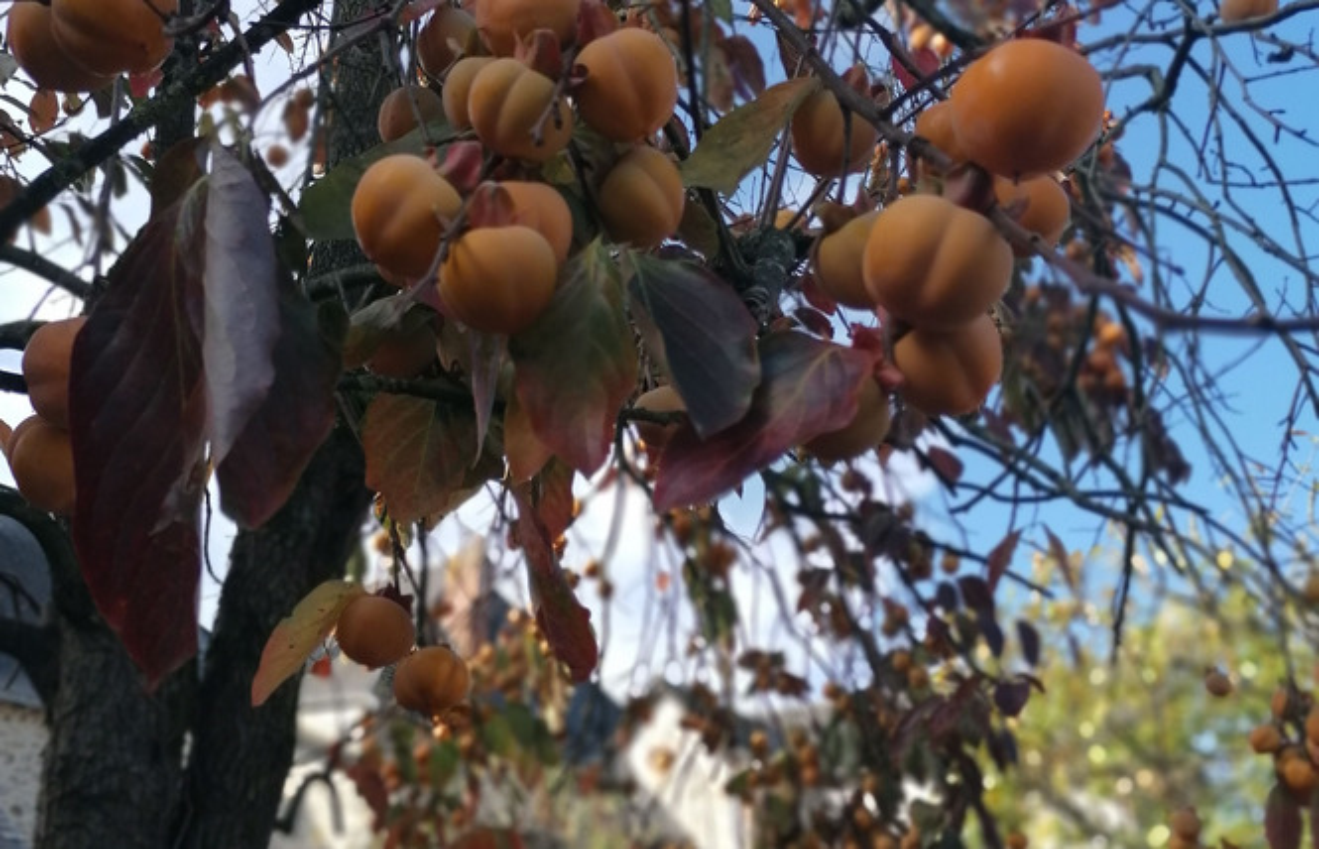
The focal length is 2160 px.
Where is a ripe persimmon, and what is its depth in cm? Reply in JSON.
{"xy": [1028, 108], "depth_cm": 64.3}
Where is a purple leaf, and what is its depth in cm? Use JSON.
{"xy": [145, 443], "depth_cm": 63.2}
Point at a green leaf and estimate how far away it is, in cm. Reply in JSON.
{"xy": [578, 362], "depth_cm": 63.6}
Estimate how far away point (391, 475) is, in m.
0.759
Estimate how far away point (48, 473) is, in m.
0.740
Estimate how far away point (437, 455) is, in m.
0.764
